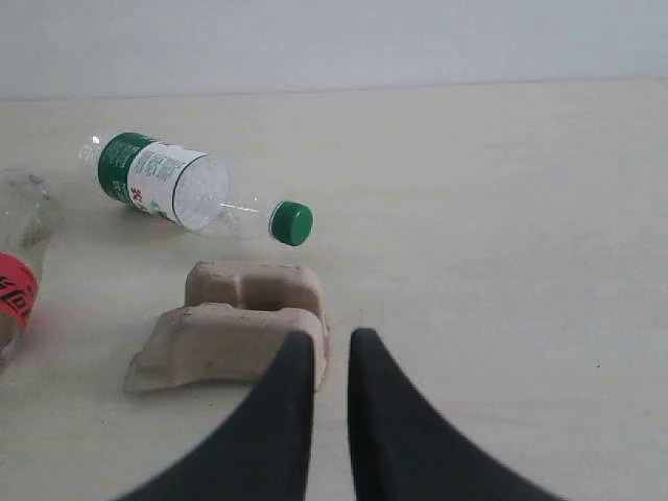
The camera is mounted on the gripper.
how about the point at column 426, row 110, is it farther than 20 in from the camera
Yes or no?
yes
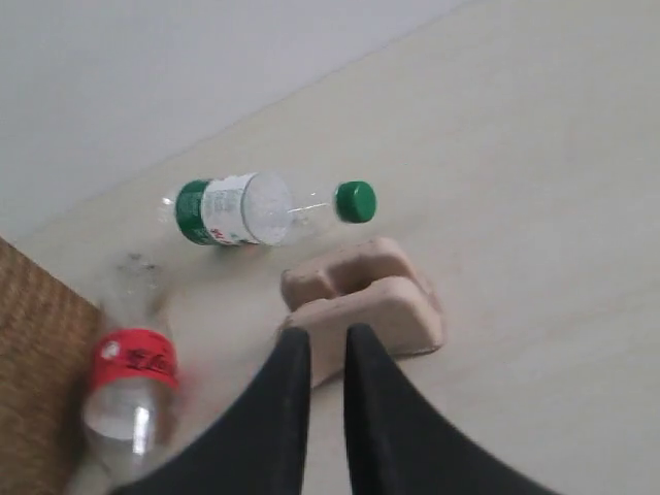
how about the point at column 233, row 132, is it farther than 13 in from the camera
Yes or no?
yes
